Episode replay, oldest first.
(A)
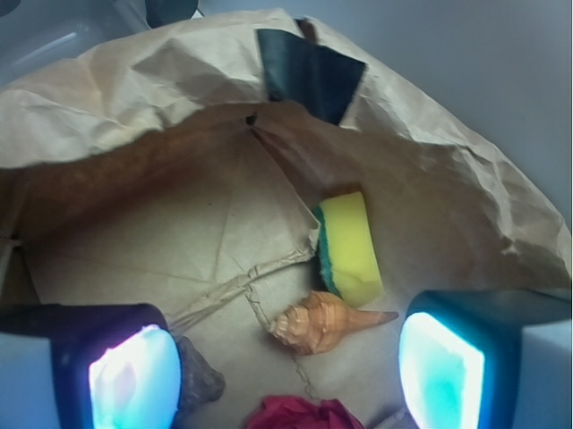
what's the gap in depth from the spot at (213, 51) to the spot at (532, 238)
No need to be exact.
Roughly 30 mm
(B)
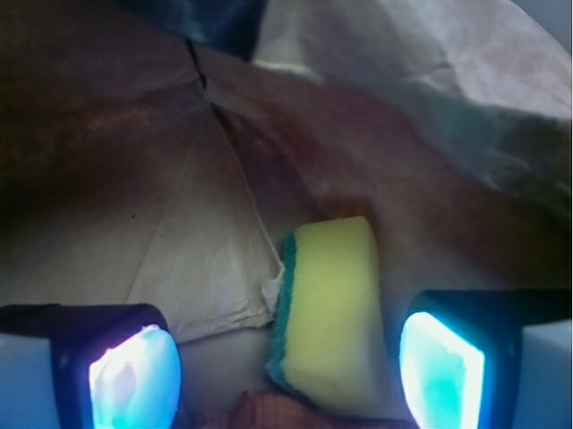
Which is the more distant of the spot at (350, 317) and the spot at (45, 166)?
The spot at (45, 166)
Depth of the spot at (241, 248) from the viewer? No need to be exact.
Roughly 114 mm
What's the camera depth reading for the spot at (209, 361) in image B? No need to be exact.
Roughly 103 mm
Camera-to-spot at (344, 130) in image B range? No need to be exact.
Roughly 86 mm
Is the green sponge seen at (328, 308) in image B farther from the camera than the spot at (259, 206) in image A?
No
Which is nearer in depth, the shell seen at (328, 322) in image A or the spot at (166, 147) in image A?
The shell seen at (328, 322) in image A
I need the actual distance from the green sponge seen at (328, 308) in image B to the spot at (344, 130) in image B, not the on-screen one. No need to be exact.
Roughly 52 mm
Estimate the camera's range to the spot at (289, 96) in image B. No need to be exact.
Roughly 87 mm
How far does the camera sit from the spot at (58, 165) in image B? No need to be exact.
Roughly 120 mm
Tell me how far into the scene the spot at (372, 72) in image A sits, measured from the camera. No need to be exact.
Roughly 101 mm
